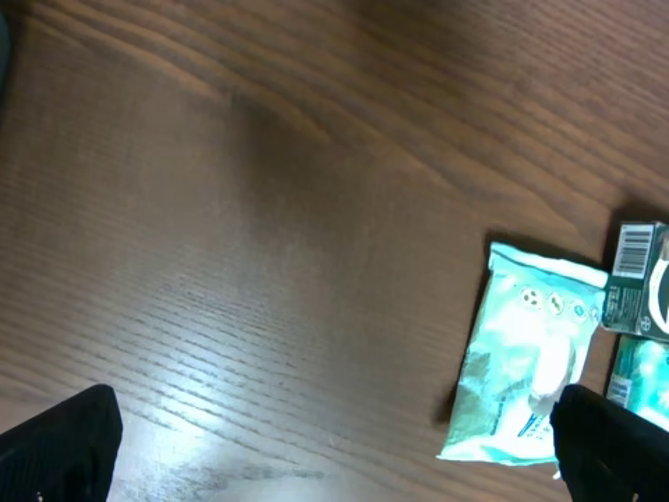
Q: The pale green packet at <544, 297> — how long is it in meters?
A: Approximately 0.116 meters.
Q: What's the length of the vector from the pale green packet at <544, 297> to the snack bag at <668, 378> in meters?
A: Approximately 0.090 meters.
Q: How far is the pale green packet at <544, 297> from me, looking through this camera in meters?
A: Approximately 0.244 meters.
